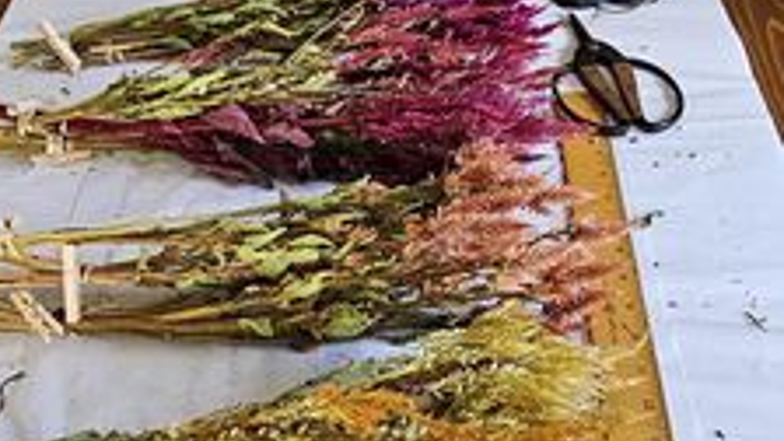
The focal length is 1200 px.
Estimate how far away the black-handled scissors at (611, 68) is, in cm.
92.2
